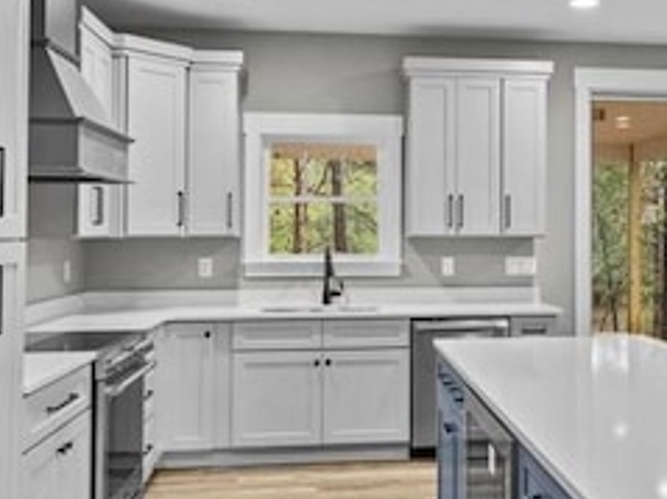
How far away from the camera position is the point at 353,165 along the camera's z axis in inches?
220

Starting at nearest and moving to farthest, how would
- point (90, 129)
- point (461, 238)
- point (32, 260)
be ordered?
point (90, 129)
point (32, 260)
point (461, 238)

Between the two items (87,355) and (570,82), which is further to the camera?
(570,82)

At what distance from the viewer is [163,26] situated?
5.46 m

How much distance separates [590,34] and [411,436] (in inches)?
107

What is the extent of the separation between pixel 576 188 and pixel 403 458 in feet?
6.75

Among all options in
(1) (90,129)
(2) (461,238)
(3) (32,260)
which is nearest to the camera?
(1) (90,129)

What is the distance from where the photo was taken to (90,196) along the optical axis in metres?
4.63

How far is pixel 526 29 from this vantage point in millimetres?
5259

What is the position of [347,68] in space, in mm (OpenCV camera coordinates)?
(110, -1142, 5521)

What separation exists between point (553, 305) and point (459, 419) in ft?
9.00

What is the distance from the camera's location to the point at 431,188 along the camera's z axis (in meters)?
5.29

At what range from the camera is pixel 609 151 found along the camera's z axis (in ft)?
19.3

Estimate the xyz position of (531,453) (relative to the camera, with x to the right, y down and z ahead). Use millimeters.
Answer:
(417, 424, 1786)

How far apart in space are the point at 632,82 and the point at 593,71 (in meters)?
0.27

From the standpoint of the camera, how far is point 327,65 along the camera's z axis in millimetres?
5517

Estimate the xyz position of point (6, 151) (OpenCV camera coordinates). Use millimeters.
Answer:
(-877, -269, 2531)

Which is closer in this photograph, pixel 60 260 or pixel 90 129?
pixel 90 129

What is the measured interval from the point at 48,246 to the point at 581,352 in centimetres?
297

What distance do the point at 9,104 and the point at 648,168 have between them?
460 centimetres

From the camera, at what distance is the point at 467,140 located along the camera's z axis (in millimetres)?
5257

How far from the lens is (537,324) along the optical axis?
5.06 metres

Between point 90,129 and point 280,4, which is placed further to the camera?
point 280,4
